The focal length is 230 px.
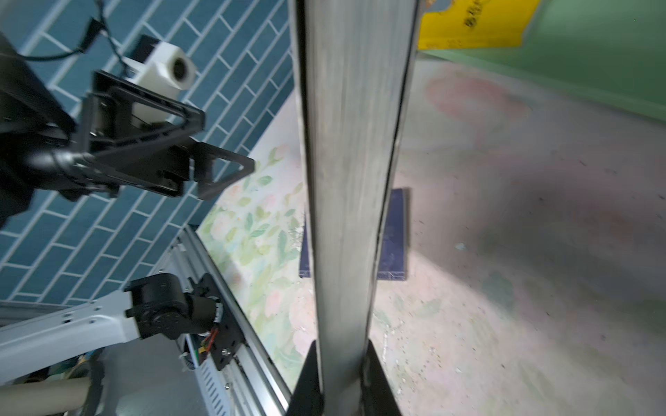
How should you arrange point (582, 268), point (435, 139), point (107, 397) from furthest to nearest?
point (107, 397)
point (435, 139)
point (582, 268)

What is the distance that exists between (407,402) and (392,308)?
10.0 centimetres

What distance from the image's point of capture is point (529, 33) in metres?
0.236

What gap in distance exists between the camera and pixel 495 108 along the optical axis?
1.185 ft

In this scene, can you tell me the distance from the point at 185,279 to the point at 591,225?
2.437 feet

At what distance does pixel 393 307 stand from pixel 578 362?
185 mm

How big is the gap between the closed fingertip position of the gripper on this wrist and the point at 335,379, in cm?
2.9

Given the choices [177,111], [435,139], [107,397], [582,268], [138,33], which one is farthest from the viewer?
[107,397]

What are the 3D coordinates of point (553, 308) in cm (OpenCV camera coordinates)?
(23.0, 9.1, 25.0)

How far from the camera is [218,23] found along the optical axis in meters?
0.536

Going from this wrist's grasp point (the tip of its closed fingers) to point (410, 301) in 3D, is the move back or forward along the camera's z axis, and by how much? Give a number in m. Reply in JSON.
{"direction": "forward", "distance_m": 0.225}

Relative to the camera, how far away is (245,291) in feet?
1.539

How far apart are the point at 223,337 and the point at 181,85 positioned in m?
0.398

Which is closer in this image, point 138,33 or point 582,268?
point 582,268

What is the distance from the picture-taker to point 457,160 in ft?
1.183

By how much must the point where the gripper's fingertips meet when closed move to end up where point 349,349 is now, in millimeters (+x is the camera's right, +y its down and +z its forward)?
(4, -15, -28)

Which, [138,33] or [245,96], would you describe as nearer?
[138,33]

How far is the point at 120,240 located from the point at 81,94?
308 millimetres

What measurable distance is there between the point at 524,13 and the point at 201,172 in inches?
14.80

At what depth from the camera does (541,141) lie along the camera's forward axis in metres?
0.314

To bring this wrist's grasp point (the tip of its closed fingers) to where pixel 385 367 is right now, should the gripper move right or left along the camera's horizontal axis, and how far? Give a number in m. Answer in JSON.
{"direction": "right", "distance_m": 0.062}

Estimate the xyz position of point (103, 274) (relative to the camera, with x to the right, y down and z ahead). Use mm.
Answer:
(-583, 135, 583)

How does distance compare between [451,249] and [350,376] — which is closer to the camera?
[350,376]

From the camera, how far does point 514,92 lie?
1.171ft

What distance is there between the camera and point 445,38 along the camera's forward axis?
0.905 ft

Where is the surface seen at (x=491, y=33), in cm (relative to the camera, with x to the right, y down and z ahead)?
(16.0, -18.0, 24.6)

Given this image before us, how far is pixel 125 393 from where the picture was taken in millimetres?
530
